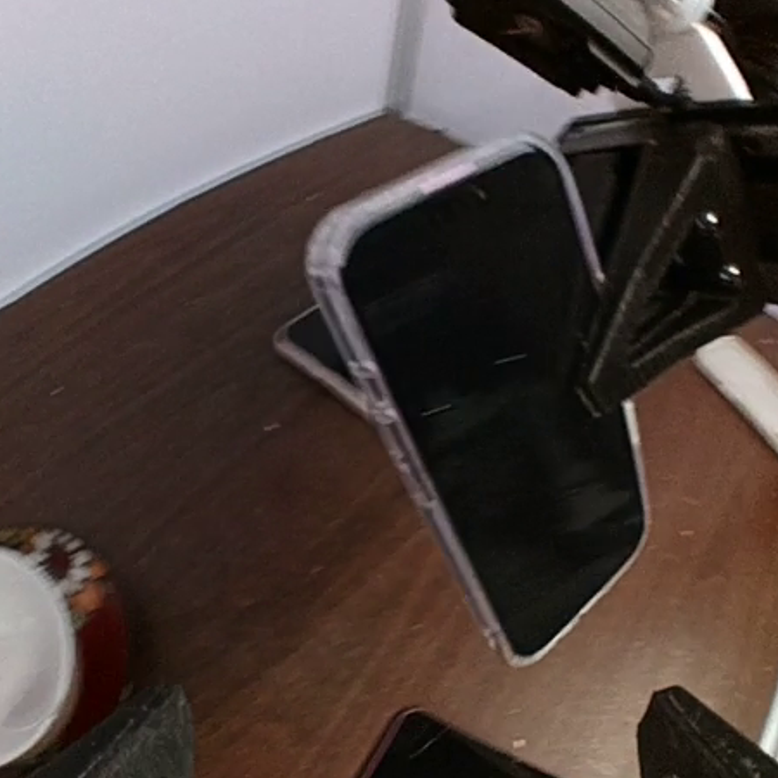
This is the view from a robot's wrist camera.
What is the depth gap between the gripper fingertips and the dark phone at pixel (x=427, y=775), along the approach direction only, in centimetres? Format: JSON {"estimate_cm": 11.3}
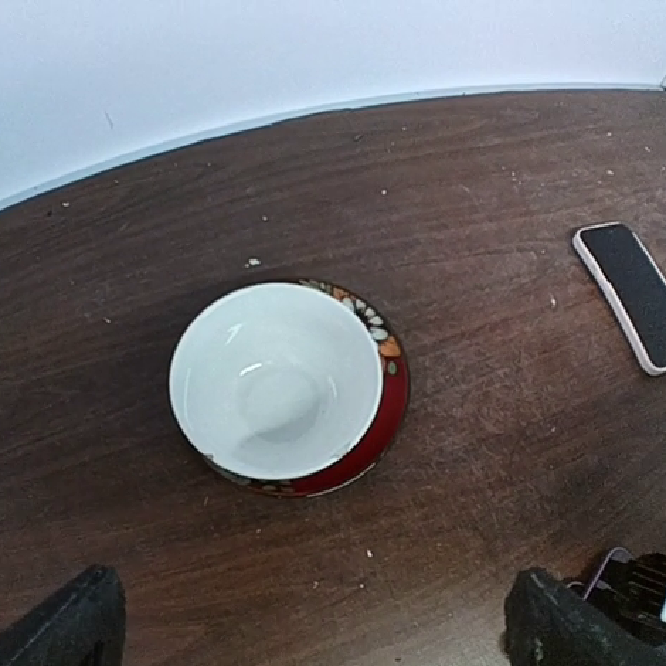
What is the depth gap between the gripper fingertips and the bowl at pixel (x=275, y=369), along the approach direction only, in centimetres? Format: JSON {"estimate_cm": 21.1}
